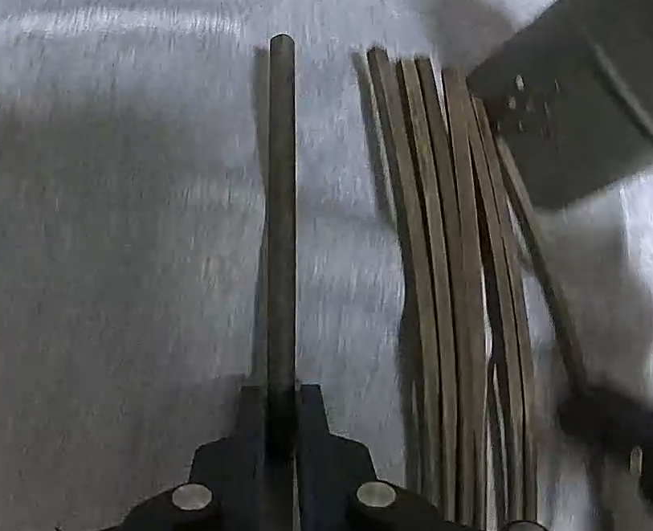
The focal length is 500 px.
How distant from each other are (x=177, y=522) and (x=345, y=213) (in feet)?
0.253

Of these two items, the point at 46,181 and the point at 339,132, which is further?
the point at 339,132

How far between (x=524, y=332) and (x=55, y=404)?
118mm

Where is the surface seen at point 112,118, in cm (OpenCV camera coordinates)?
(-4.5, -3.2, 9.6)

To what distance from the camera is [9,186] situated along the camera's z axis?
0.271ft

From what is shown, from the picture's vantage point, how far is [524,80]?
0.458 feet

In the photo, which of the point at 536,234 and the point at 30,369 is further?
the point at 536,234

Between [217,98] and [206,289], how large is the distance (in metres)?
0.046

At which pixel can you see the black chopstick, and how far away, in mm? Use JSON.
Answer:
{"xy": [279, 220], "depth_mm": 107}

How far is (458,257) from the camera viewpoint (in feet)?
0.422

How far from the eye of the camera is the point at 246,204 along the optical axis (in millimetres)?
105

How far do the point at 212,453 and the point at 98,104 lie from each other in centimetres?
7.7

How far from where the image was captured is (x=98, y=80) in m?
0.097

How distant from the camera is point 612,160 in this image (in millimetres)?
133

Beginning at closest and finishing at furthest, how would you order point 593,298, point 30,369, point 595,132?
point 30,369
point 595,132
point 593,298

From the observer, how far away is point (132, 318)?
3.45 inches

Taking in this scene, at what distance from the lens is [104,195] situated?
91mm

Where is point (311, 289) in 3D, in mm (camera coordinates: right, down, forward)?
(-3, 5, 107)
